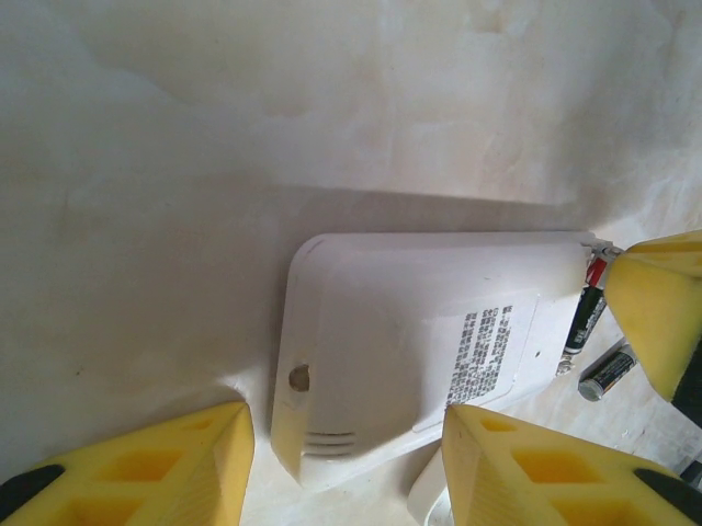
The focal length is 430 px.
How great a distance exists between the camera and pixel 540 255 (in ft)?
0.370

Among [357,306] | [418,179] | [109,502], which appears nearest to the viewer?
[109,502]

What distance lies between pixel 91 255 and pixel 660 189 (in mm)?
217

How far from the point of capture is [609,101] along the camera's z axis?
139mm

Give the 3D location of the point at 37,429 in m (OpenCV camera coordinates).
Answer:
(-0.050, 0.026, 0.069)

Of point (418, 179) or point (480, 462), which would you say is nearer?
point (480, 462)

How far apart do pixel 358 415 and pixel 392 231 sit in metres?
0.042

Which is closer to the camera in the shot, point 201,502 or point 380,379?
point 201,502

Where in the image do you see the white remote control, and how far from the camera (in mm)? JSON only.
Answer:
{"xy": [406, 340], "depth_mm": 88}

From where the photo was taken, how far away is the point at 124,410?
77 millimetres

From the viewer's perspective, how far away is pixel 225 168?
7.4cm

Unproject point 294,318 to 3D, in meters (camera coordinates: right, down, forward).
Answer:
(-0.009, 0.010, 0.083)

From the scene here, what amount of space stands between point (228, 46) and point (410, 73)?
40mm

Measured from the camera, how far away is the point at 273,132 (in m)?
0.077

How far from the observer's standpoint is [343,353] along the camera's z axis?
0.082 m

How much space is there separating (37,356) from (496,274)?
91 mm

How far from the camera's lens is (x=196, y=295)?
3.07 inches

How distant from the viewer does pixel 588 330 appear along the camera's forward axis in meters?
0.149
